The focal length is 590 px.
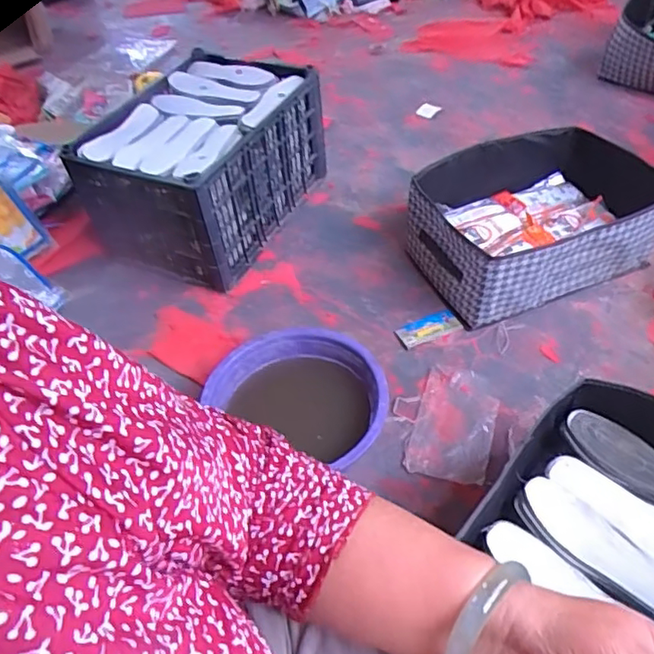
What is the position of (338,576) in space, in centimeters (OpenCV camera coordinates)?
(0.7, 14.9, 35.3)

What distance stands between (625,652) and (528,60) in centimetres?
199.5

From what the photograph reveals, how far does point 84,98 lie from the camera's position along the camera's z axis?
78.45 inches

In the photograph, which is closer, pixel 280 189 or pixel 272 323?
pixel 272 323

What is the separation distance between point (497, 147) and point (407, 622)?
1120mm

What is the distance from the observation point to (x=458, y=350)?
3.662ft

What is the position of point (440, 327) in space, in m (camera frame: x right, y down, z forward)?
(0.223, 0.001, 1.158)

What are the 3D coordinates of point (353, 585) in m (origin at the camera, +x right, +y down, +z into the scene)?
(0.016, 0.152, 0.348)

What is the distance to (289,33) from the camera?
2.595 meters

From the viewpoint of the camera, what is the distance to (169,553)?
11.49 inches

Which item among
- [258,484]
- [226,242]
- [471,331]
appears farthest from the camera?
[226,242]

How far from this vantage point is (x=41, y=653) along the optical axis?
20.3 centimetres

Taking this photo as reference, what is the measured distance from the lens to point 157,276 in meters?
1.401

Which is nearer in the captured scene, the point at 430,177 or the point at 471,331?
the point at 471,331

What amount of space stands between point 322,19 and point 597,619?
8.922 feet

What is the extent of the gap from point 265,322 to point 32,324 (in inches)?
38.31

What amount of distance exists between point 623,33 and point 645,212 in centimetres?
85.4

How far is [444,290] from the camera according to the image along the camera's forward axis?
3.871ft

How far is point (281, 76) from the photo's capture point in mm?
1422

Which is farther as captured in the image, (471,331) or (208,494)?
(471,331)

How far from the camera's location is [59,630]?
0.207 meters

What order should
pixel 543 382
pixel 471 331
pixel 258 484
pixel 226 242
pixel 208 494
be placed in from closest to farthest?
pixel 208 494 → pixel 258 484 → pixel 543 382 → pixel 471 331 → pixel 226 242

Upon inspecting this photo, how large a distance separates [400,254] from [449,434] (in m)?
0.471
